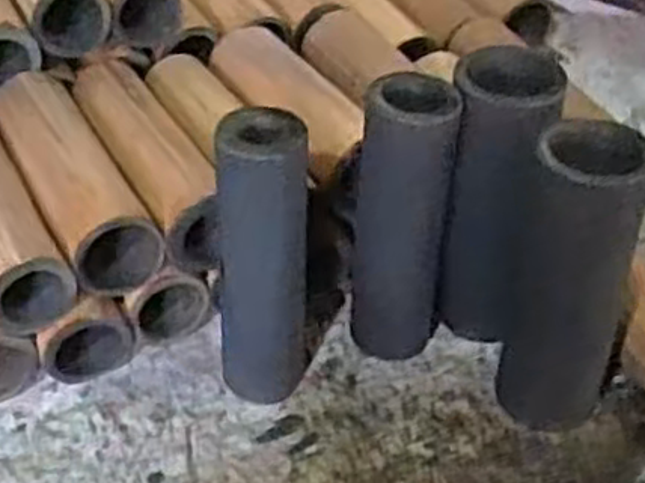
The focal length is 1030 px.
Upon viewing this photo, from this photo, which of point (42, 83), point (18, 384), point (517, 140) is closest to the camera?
point (517, 140)

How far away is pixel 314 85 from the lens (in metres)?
0.657

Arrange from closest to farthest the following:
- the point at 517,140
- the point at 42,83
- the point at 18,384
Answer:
the point at 517,140
the point at 18,384
the point at 42,83

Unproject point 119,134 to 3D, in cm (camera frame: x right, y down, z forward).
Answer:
(-13.0, -6.8, 65.0)

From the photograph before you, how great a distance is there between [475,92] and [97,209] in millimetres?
220

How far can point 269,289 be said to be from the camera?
53.6 centimetres

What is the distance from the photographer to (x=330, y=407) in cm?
60.1

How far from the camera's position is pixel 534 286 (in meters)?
0.567

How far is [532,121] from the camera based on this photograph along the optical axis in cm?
53.7

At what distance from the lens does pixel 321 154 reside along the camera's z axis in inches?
24.78

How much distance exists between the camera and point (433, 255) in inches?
22.82

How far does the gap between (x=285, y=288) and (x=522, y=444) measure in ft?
0.539

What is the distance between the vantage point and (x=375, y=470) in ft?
1.857

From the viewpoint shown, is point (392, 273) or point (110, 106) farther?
point (110, 106)

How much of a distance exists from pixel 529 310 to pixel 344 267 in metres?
0.134

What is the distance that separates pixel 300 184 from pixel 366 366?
0.507 feet

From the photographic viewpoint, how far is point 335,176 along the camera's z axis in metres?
0.628

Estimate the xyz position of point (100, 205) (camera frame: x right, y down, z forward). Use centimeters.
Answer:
(-12.7, -2.1, 58.2)

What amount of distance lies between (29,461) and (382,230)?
9.29 inches

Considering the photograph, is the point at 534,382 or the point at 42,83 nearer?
the point at 534,382

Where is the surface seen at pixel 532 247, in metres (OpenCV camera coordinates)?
(0.113, 0.003, 0.558)

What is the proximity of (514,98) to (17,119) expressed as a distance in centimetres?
31.4
